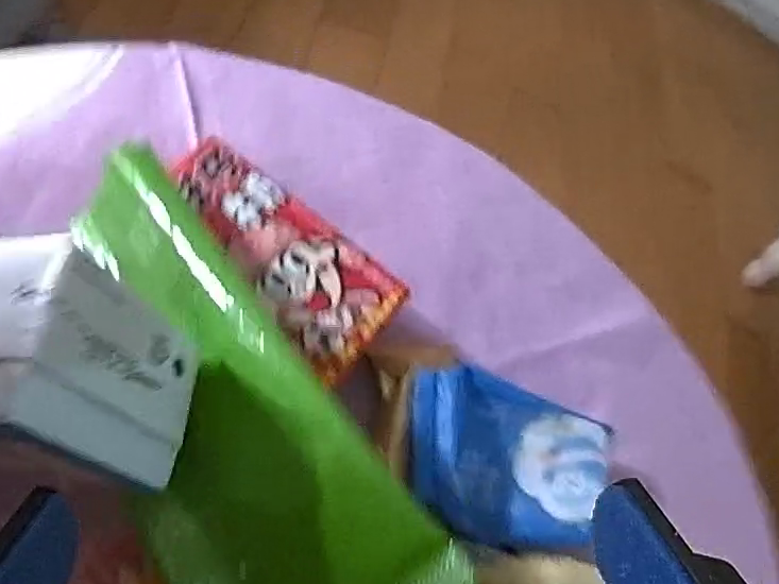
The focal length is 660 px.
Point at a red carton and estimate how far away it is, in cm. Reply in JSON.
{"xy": [332, 294], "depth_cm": 20.4}
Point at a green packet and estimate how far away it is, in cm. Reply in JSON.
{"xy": [290, 552], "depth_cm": 14.4}
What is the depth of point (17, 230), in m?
0.22
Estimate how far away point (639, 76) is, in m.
1.31
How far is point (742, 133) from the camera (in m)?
1.35
